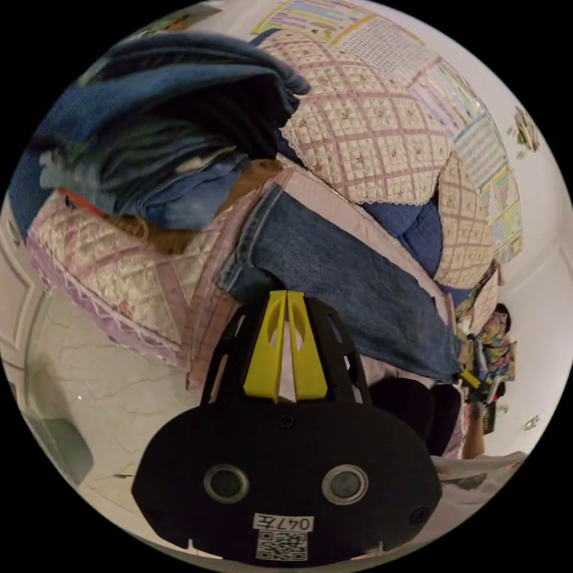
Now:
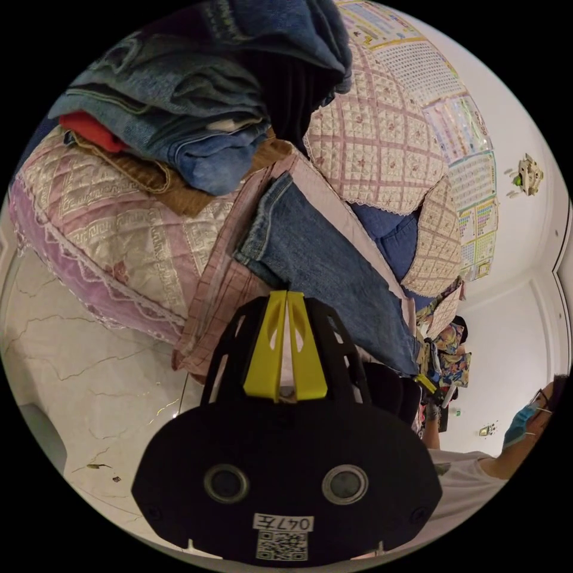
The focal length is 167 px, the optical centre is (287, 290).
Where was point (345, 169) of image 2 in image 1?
[346, 170]
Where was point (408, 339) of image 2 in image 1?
[447, 338]
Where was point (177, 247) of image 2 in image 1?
[167, 282]
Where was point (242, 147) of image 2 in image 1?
[217, 178]
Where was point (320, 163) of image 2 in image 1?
[319, 170]
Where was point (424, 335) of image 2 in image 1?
[466, 331]
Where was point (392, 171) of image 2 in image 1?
[395, 160]
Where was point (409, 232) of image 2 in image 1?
[431, 222]
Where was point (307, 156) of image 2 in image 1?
[304, 166]
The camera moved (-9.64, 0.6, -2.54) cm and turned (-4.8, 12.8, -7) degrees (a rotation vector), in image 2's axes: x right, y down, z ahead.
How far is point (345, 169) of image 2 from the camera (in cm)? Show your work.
Match in image 1: (346, 170)
Lens distortion: too large to triangulate
Depth by eye: about 75.9 cm
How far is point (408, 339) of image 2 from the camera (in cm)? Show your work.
Match in image 1: (447, 338)
Lens distortion: too large to triangulate
Depth by eye: about 122.9 cm
